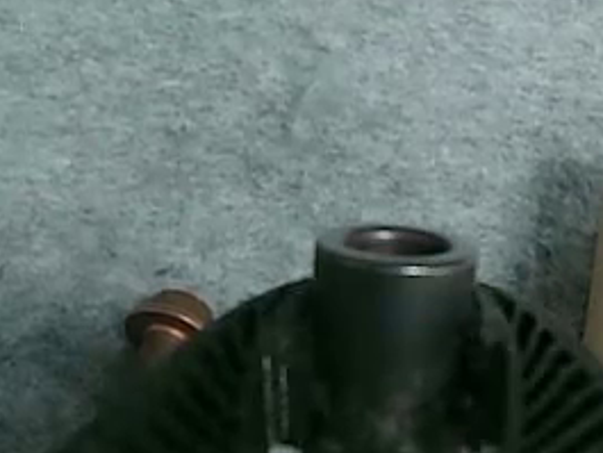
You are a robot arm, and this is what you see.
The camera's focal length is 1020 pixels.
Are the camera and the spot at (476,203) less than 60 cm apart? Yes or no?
Yes.
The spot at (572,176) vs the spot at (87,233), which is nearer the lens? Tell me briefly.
The spot at (87,233) is the nearer one.
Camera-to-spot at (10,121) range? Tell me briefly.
I'd estimate 28.8 cm.
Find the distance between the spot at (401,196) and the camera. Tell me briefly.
The depth is 29.0 cm.
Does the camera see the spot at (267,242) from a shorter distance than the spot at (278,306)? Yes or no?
No.
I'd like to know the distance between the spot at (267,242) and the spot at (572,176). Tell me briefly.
Estimated: 10.0 cm.
